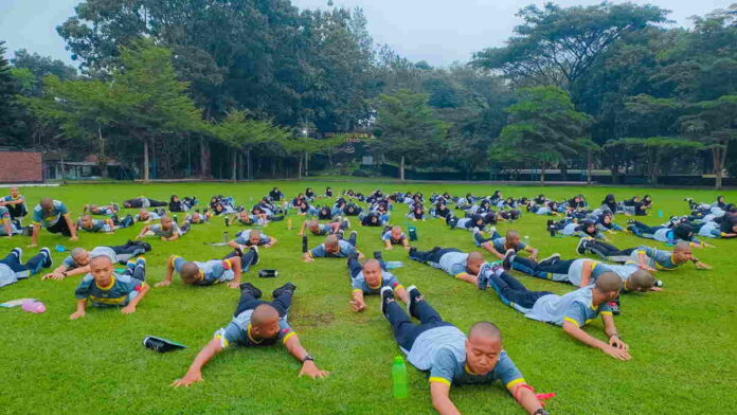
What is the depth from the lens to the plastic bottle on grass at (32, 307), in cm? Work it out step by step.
Edge pixels: (21, 304), (46, 308)
True size across the line of sight: about 38.3 cm
Size in the image = sqrt((46 - 21)^2 + (308 - 304)^2) = 25 px
Focal length: about 450 px
Depth = focal length * true size / size in the image = 450 * 38.3 / 25 = 689.4 cm
